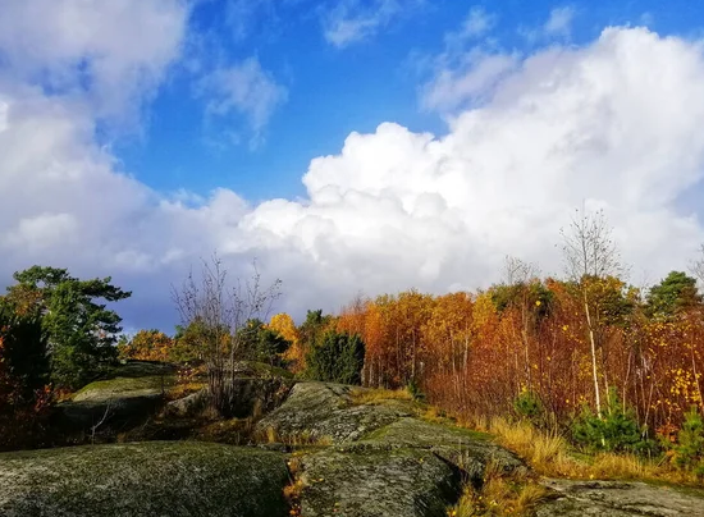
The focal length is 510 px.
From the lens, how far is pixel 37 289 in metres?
35.0

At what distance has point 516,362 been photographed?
65.6 ft

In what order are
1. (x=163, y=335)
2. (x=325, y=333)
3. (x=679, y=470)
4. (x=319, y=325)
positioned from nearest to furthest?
(x=679, y=470) → (x=325, y=333) → (x=163, y=335) → (x=319, y=325)

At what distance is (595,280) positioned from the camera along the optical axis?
17.8 meters

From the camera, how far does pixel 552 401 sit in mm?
17050

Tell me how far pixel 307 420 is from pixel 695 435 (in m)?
9.81

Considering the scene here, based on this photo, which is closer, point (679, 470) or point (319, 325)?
point (679, 470)

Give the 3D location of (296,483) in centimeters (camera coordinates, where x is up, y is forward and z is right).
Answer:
(-290, 664, -72)

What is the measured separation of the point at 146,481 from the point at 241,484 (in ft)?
3.61

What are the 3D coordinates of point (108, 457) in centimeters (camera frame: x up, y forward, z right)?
(-235, 605, -288)

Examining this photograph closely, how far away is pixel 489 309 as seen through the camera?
178 ft

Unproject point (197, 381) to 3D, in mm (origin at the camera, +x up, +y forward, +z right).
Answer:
(-5526, 22904, -6885)

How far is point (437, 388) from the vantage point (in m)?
25.1

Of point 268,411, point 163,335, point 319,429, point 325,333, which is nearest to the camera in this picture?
point 319,429

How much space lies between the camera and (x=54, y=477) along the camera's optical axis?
520 cm

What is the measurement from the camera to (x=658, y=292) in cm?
4587

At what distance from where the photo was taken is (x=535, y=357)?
22481 mm

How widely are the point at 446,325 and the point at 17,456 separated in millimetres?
52976

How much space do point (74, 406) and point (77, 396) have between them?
341cm

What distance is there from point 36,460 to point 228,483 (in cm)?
215

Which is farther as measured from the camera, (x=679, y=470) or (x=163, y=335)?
(x=163, y=335)

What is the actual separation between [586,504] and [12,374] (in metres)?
14.7

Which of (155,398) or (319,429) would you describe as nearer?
(319,429)
